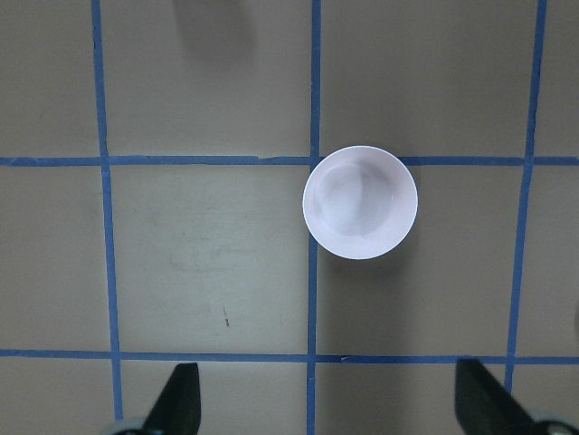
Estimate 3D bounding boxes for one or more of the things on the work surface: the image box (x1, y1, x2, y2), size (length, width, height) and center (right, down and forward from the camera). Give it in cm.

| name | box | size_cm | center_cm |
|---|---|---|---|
| white bowl | [303, 146, 418, 259] | [11.6, 11.4, 4.1] | [7.4, -1.8, 45.8] |

